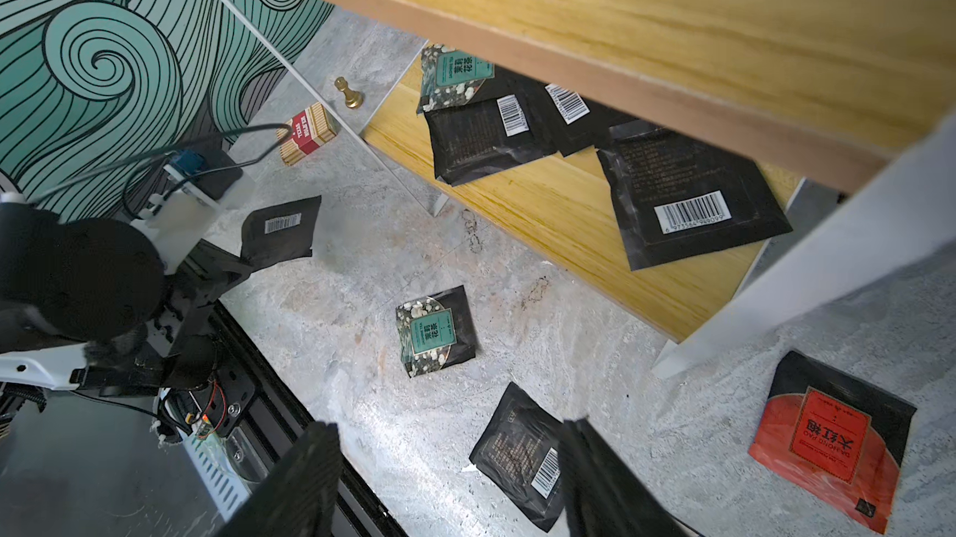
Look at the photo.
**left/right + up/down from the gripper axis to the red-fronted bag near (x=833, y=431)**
Right: 11.4 inches, down: 6.3 inches

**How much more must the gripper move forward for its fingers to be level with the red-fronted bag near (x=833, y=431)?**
4.8 inches

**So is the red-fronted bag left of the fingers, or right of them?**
Right

